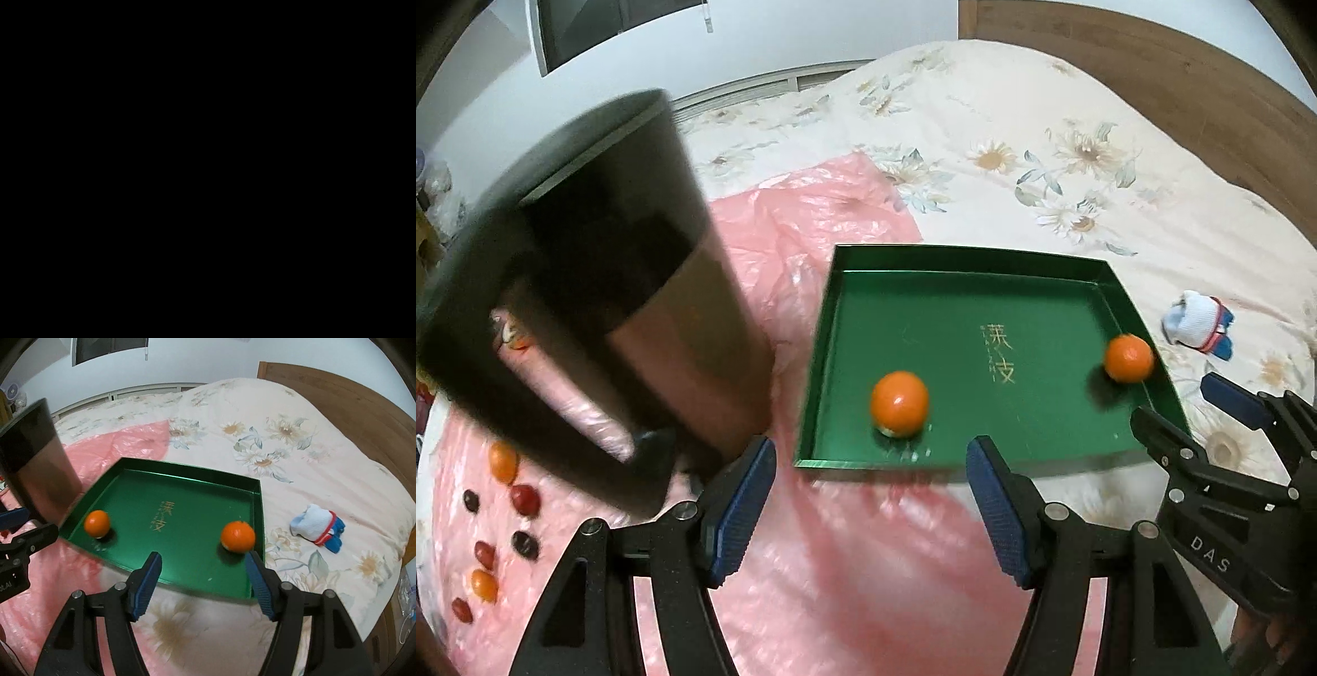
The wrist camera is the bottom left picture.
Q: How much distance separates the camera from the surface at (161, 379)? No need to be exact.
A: Around 129 centimeters.
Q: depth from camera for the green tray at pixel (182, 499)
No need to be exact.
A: Around 28 centimeters.
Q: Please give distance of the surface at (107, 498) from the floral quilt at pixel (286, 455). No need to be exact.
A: Around 46 centimeters.
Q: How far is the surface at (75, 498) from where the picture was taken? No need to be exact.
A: Around 23 centimeters.
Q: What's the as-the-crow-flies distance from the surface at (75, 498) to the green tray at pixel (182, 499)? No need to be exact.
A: Around 21 centimeters.
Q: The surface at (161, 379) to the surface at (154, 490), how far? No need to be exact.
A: Around 181 centimeters.
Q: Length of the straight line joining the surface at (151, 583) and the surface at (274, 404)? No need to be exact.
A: Around 70 centimeters.
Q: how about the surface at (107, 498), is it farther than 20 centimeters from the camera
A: Yes.
